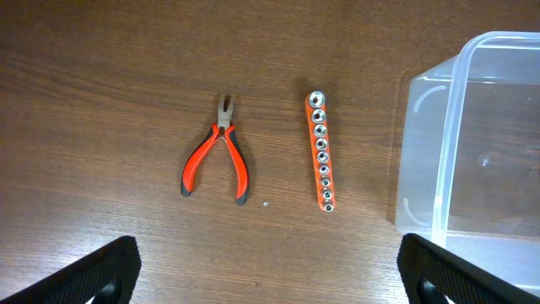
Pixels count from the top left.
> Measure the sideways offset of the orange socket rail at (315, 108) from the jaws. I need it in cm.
For the orange socket rail at (315, 108): 4.4 cm to the right.
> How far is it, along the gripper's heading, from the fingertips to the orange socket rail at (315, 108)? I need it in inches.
Still 7.4 in.
